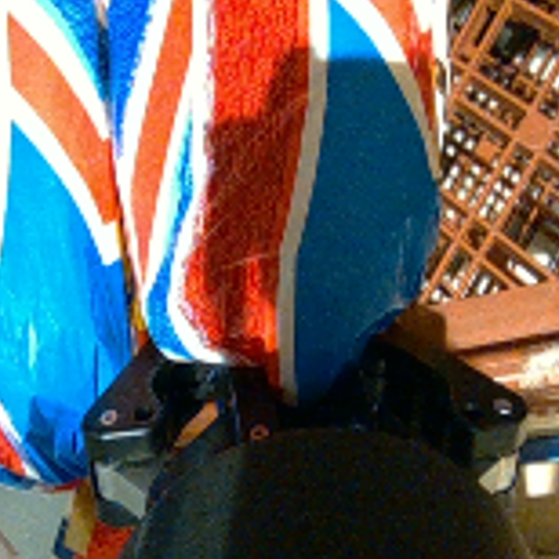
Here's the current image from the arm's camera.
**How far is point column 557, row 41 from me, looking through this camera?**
About 23.2 centimetres

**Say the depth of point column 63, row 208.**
About 14.9 centimetres

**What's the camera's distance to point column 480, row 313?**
About 21.0 centimetres

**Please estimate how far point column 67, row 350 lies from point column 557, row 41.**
About 23.0 centimetres

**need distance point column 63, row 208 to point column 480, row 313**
About 16.4 centimetres

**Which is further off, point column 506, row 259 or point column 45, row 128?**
Point column 506, row 259

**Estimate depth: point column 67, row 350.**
About 14.8 centimetres

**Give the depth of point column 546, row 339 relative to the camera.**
About 20.0 centimetres

